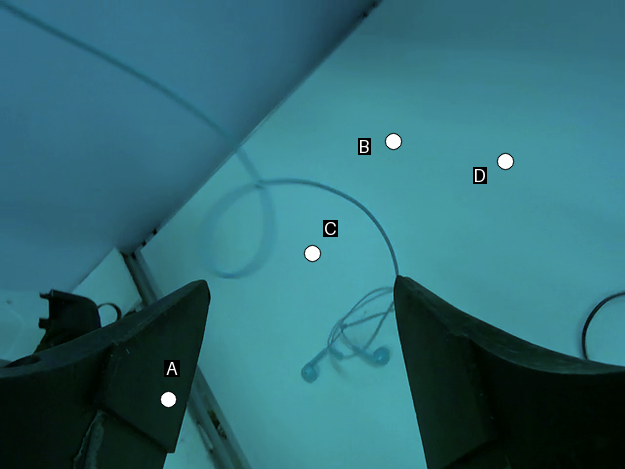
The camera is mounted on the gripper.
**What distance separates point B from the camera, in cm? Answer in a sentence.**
The scene depth at point B is 52 cm.

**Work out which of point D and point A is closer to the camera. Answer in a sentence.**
In the comparison between point D and point A, the closer to the camera is point A.

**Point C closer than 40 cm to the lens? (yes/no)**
No.

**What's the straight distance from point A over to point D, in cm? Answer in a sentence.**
Measured point to point, point A and point D are 42 cm apart.

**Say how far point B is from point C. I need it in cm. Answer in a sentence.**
A string stretched from point B to point C would measure 19 cm.

